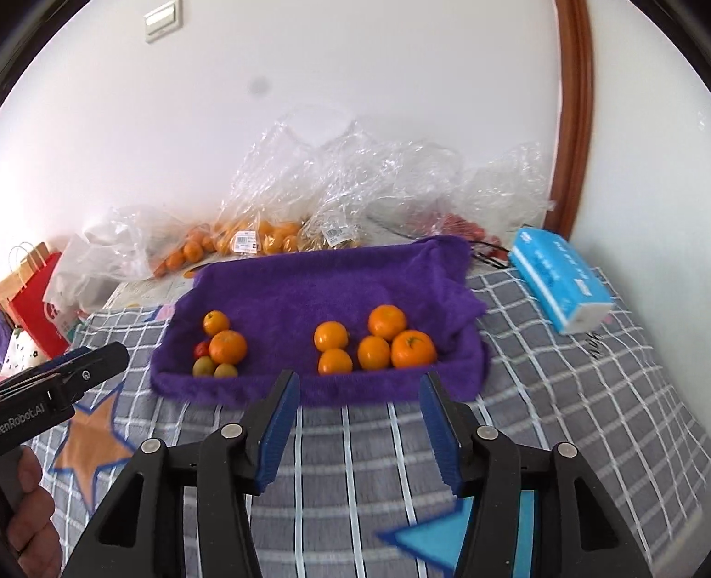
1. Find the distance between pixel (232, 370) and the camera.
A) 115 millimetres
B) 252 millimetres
B
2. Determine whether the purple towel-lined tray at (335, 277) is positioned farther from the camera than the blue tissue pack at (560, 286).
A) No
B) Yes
B
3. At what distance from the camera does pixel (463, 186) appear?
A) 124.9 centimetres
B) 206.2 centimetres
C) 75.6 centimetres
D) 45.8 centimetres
D
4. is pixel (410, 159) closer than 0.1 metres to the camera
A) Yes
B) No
B
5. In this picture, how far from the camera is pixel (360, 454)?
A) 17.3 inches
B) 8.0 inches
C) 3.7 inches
B
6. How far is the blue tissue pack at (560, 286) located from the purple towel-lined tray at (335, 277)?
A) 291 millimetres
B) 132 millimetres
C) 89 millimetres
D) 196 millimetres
A
